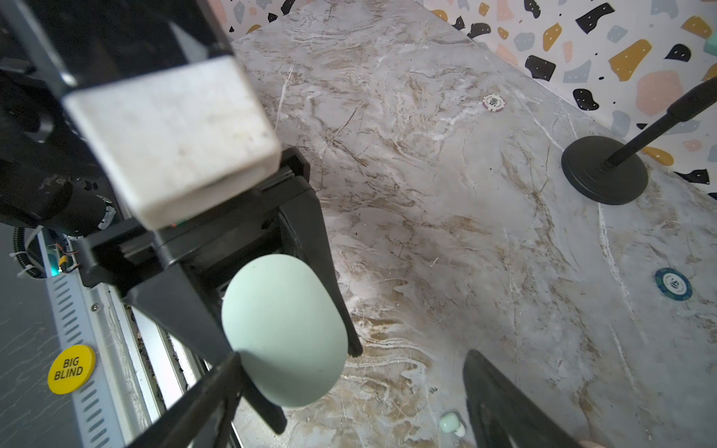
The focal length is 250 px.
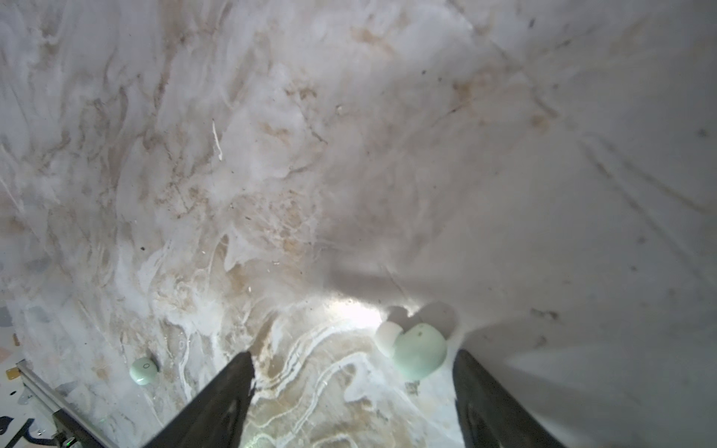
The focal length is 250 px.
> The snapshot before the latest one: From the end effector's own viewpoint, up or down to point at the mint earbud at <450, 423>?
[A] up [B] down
B
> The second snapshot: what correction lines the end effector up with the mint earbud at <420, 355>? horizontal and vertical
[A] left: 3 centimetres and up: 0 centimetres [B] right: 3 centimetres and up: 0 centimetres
B
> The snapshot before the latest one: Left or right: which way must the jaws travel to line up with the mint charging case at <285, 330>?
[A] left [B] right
A
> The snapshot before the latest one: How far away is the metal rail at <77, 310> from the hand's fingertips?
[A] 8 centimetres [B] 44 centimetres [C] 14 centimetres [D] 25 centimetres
B
